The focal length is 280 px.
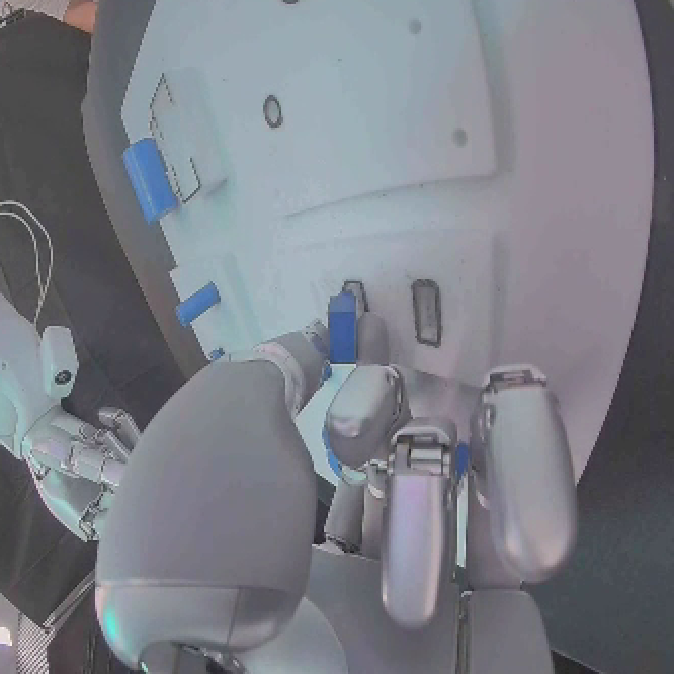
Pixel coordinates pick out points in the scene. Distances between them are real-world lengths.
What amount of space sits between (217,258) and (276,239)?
7.4 centimetres

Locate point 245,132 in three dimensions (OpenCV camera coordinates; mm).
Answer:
(-47, -92, 133)

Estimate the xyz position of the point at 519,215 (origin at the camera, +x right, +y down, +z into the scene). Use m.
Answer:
(0.060, -0.034, 0.078)

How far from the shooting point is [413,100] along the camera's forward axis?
3.04 inches

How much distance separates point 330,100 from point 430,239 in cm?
5.7

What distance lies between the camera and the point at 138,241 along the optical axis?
1.339 feet

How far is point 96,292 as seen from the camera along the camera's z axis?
2.553 ft

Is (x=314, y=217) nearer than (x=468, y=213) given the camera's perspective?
No

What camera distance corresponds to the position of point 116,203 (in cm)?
40.4

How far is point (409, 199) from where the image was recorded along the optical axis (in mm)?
101

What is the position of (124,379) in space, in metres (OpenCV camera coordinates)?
(-0.894, 0.112, 0.930)

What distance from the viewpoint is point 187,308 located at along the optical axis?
20.4cm

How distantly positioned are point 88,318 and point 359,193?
3.777 feet

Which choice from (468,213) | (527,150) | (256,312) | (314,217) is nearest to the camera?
(527,150)

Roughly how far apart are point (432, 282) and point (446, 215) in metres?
0.021

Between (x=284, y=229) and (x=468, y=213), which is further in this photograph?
(x=284, y=229)

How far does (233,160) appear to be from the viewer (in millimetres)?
152

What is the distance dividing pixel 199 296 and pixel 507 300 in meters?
0.216

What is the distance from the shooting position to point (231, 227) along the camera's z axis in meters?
0.187

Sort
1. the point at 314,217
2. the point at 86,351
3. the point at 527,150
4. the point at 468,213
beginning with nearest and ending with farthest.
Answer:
the point at 527,150, the point at 468,213, the point at 314,217, the point at 86,351

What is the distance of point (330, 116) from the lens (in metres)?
0.098

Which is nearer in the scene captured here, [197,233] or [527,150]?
[527,150]

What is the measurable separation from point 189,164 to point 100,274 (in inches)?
39.55
